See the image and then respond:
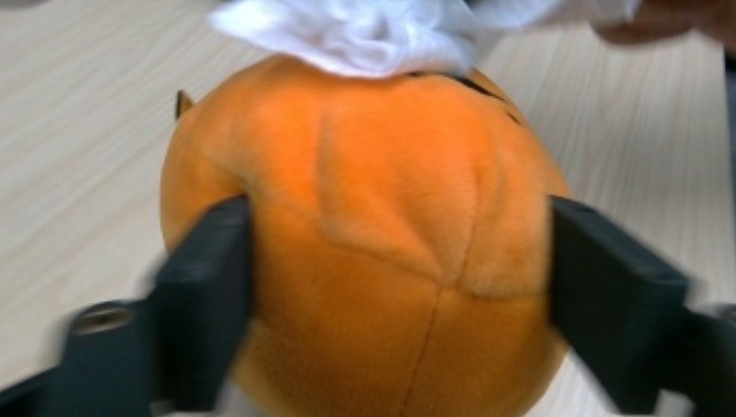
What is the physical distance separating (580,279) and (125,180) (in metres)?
0.22

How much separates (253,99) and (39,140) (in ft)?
0.76

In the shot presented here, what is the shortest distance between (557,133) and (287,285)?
0.23 metres

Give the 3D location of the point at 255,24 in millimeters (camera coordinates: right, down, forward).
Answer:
(-25, -41, 102)

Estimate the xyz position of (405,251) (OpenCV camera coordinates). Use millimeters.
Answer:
(6, 7, 78)

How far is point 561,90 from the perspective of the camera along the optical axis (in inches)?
11.49

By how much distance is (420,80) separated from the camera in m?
0.10

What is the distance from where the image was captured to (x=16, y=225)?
213 mm

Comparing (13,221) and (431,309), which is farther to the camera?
(13,221)

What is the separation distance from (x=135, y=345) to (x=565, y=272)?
0.07 m

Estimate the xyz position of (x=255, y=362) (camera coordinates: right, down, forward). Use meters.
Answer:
(-0.021, 0.029, 0.087)

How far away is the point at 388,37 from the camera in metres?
0.10

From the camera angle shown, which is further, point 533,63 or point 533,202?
point 533,63

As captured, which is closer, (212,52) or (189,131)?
(189,131)

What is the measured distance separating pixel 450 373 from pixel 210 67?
0.28m

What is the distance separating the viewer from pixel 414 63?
0.333ft

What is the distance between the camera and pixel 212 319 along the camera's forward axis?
66 mm

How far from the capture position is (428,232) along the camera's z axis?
3.09 inches

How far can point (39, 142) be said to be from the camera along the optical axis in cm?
25.1

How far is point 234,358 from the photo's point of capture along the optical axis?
7.7cm

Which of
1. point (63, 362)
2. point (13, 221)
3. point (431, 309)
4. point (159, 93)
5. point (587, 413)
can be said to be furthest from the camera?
point (159, 93)

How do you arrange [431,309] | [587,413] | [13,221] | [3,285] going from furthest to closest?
[13,221] → [3,285] → [587,413] → [431,309]

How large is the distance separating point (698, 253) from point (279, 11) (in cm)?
21.0
